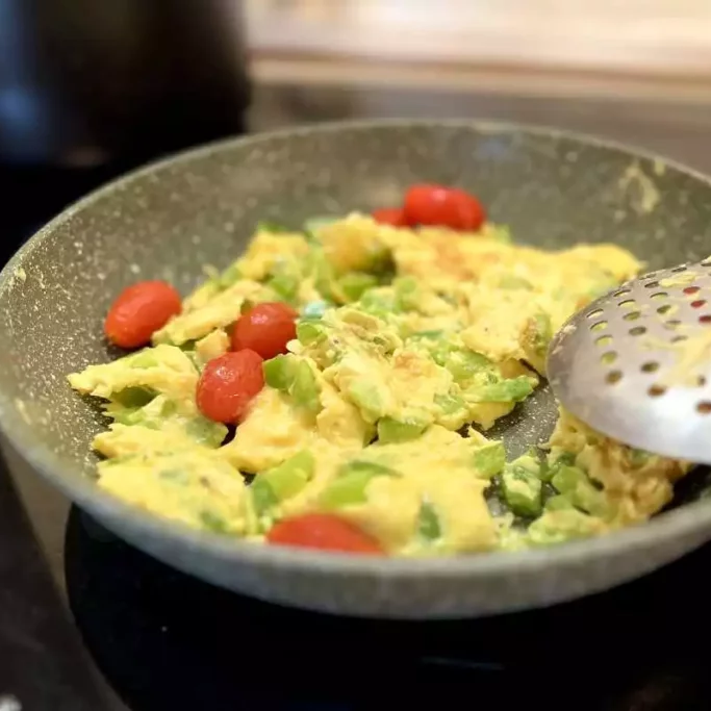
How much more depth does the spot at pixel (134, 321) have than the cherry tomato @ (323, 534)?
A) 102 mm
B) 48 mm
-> A
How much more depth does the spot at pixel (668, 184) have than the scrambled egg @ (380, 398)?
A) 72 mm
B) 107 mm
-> B
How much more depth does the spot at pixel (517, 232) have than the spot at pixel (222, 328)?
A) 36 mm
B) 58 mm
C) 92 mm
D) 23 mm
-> C
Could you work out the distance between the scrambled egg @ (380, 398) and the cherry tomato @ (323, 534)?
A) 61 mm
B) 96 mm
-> A
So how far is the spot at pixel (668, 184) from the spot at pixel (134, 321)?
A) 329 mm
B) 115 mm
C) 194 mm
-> C
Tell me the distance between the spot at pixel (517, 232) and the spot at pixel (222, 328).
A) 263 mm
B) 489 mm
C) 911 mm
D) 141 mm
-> D
